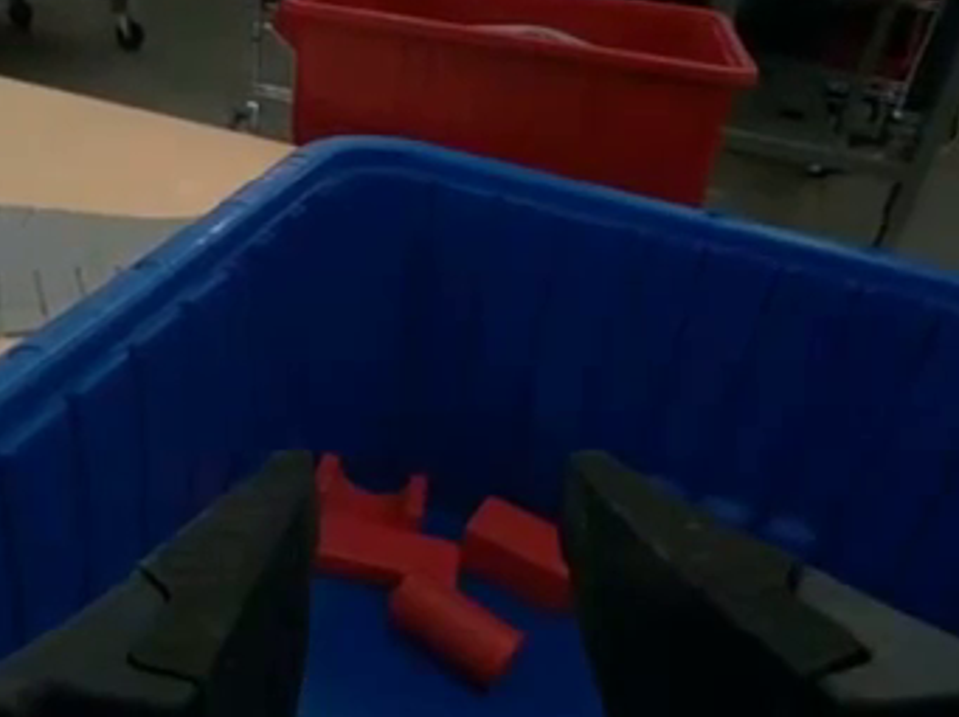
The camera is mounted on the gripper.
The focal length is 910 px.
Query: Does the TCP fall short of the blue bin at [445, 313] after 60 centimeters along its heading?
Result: nope
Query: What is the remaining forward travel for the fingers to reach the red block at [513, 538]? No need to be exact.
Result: Still 30 centimeters.
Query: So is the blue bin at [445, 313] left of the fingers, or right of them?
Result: Right for the blue bin at [445, 313].
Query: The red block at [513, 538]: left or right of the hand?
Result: From what I can see, right.
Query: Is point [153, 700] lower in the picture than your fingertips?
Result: Yep.
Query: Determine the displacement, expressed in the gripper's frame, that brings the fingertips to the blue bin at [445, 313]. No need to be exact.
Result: Using the gripper's own axes, the move from the fingertips to the blue bin at [445, 313] is 3 centimeters right, 9 centimeters down and 33 centimeters forward.
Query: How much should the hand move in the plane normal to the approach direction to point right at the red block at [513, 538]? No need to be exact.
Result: It's 7 centimeters right and 20 centimeters down in the gripper's frame.
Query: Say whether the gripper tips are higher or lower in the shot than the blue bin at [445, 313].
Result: The gripper tips are lower in the shot.
